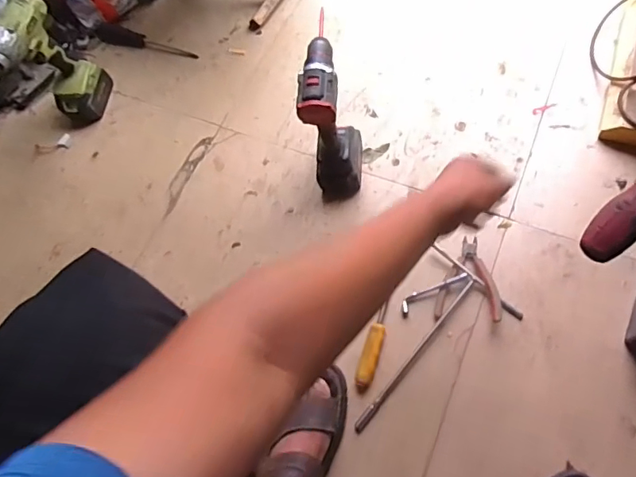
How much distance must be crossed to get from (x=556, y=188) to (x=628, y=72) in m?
0.260

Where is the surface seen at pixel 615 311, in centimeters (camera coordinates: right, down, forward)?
(47.8, 11.5, 71.6)

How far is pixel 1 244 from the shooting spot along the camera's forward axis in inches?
40.47

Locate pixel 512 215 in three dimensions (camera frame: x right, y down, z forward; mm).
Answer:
(347, -42, 807)

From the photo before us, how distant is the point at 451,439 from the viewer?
0.720 metres

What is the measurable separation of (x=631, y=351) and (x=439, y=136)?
0.491m

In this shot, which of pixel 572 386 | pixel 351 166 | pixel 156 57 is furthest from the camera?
pixel 156 57

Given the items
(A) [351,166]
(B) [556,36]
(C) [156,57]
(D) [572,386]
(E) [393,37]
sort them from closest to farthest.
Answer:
1. (D) [572,386]
2. (A) [351,166]
3. (B) [556,36]
4. (E) [393,37]
5. (C) [156,57]

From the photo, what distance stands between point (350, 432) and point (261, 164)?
0.511 metres

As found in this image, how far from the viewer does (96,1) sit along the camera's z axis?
1160 millimetres

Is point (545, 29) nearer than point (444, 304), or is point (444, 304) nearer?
point (444, 304)

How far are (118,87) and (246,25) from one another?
31.5cm

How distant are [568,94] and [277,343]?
826 millimetres

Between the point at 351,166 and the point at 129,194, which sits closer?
the point at 351,166

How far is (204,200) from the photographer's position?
958 mm

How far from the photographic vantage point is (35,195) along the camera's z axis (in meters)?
1.036

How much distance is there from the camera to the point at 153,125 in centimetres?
105.6

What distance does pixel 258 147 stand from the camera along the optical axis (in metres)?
0.973

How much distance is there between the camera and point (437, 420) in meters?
0.730

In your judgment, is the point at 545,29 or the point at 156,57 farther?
the point at 156,57

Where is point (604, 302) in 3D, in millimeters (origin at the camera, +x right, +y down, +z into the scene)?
(465, 102, 725)

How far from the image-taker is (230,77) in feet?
3.520

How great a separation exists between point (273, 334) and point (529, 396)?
55.7 centimetres
